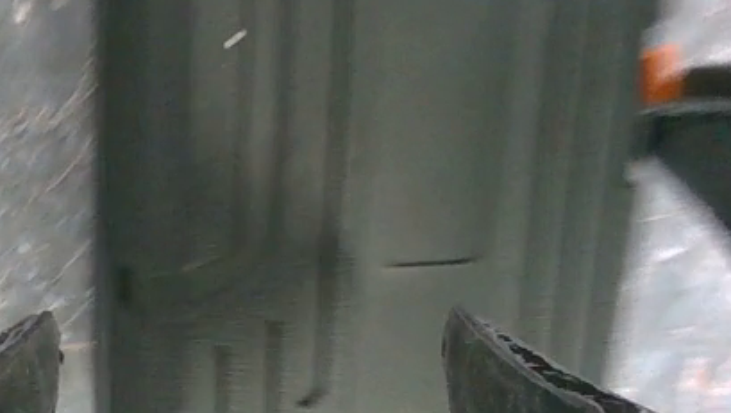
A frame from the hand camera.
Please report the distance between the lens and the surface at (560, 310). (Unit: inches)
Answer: approx. 8.2 inches
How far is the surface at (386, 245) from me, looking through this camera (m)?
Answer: approx. 0.181 metres
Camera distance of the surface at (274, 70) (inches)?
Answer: approx. 6.4 inches
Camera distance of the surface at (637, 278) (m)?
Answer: approx. 0.319 metres
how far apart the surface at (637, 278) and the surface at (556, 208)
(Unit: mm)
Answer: approx. 134 millimetres
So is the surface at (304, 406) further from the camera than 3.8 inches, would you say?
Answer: yes
